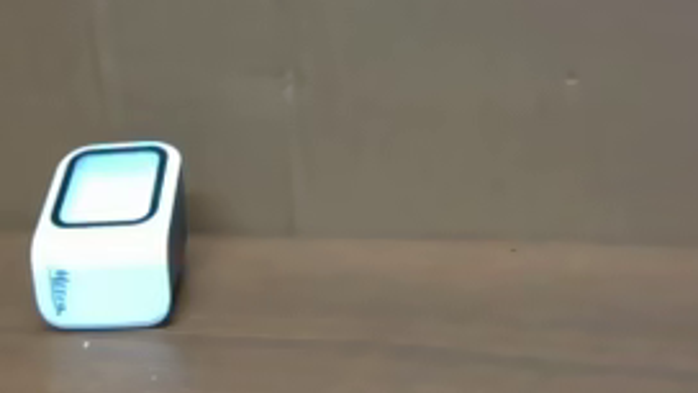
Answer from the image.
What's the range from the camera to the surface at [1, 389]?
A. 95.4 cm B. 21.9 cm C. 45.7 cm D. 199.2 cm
C.

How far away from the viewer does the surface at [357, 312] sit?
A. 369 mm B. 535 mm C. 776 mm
B.

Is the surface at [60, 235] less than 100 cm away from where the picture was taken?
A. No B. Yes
B.

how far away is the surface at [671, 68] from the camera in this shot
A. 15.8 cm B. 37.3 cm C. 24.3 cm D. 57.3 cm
D.

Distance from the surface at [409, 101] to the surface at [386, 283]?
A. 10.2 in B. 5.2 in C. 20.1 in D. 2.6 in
B.

